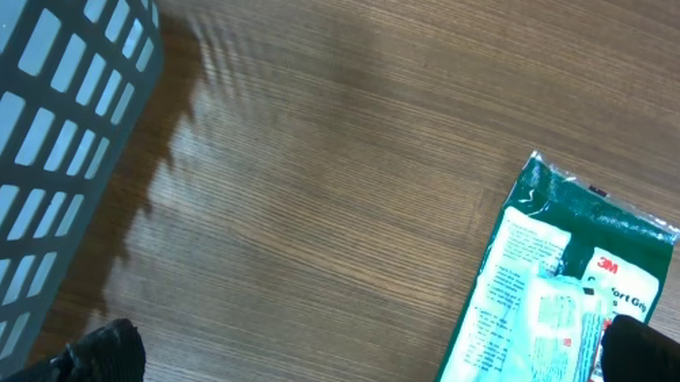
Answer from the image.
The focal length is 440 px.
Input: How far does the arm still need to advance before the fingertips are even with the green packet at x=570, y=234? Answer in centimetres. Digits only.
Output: 20.5
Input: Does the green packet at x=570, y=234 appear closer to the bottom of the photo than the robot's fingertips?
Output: no
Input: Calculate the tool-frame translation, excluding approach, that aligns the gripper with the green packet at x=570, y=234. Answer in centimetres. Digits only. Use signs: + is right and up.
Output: 14.5, -10.2
